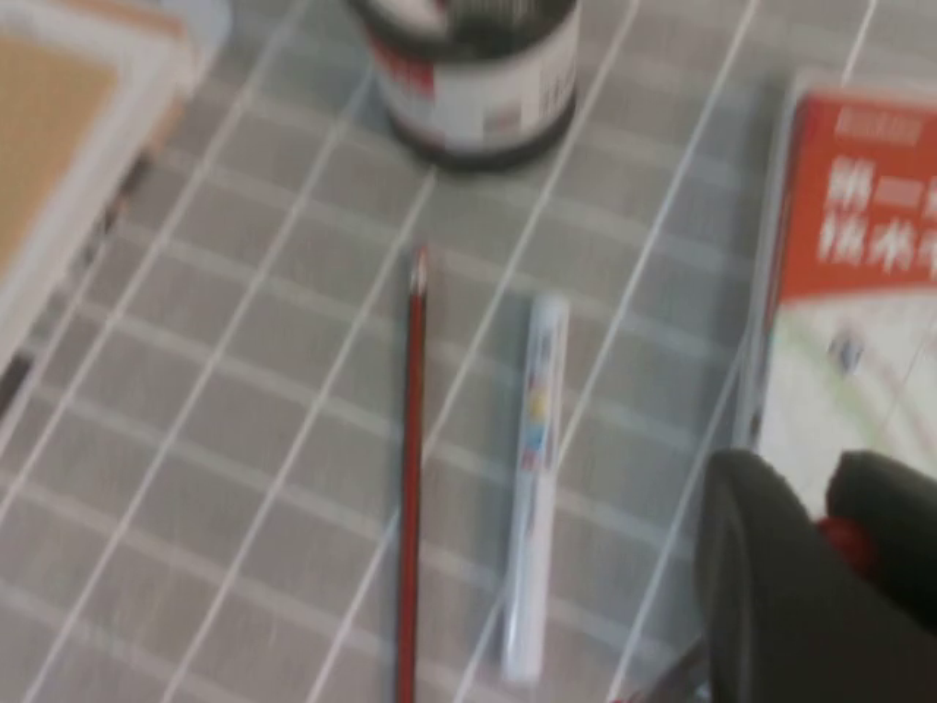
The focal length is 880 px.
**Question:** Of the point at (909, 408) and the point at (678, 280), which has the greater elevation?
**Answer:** The point at (909, 408).

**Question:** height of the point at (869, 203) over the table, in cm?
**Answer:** 3.5 centimeters.

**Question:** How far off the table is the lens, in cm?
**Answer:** 33.2 centimeters.

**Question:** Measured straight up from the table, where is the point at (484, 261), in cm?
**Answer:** 0.0 centimeters.

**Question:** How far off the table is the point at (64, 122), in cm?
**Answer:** 2.2 centimeters.

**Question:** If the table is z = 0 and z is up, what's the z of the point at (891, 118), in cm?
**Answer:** 3.4 centimeters.

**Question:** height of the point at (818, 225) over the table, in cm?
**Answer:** 3.5 centimeters.

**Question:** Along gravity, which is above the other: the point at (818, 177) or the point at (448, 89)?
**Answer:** The point at (448, 89).

